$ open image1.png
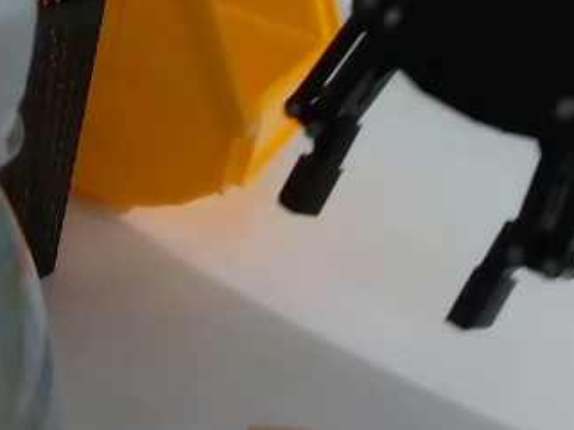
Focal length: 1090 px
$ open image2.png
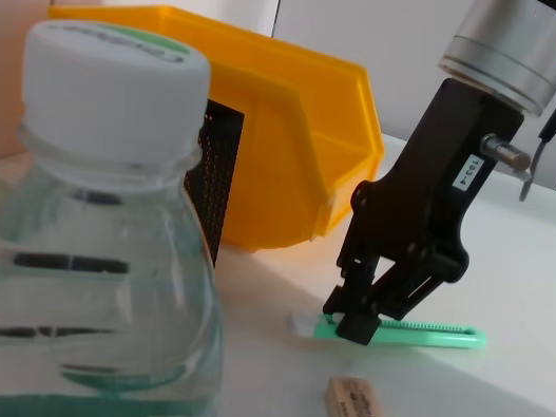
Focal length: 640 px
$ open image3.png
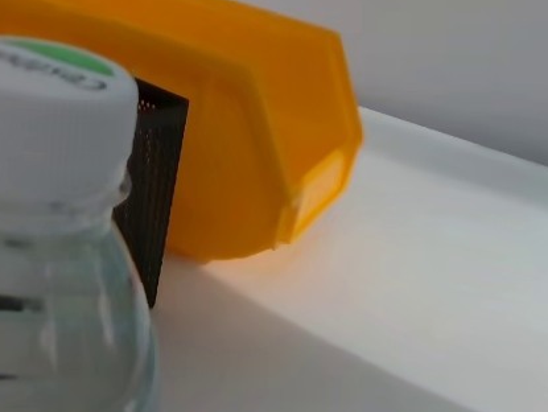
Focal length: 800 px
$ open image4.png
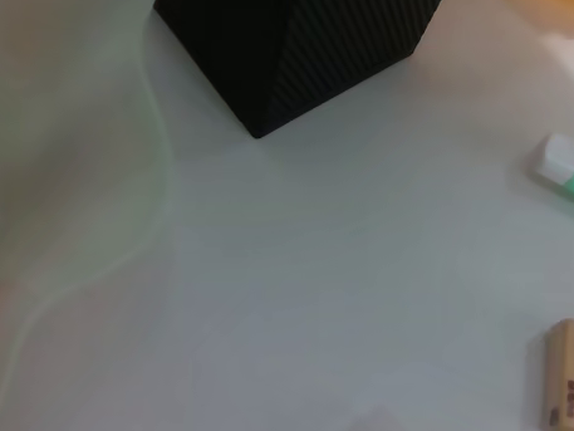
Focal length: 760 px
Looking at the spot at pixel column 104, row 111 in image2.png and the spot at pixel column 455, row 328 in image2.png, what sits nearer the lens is the spot at pixel column 104, row 111 in image2.png.
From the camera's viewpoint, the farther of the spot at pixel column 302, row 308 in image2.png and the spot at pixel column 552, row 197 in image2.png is the spot at pixel column 552, row 197 in image2.png.
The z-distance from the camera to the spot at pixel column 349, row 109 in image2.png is 0.500 metres.
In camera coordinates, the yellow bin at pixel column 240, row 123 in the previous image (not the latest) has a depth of 0.406 metres.
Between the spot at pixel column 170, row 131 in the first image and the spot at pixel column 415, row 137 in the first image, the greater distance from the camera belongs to the spot at pixel column 415, row 137 in the first image.
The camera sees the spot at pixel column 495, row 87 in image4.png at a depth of 0.281 metres.
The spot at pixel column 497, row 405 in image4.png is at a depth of 0.231 metres.
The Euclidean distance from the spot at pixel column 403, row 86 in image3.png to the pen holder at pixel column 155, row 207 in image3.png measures 0.525 metres.
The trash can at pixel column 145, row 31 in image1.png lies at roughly 0.401 metres from the camera.
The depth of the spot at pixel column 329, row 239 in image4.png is 0.244 metres.
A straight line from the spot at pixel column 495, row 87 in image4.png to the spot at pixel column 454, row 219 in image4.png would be 0.058 metres long.
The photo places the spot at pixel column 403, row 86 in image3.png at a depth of 0.843 metres.
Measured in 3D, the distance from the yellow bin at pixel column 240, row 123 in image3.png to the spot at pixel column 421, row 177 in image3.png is 0.302 metres.
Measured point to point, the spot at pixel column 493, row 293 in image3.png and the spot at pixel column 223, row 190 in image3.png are 0.192 metres apart.
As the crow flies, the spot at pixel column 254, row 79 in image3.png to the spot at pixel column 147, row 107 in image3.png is 0.056 metres.
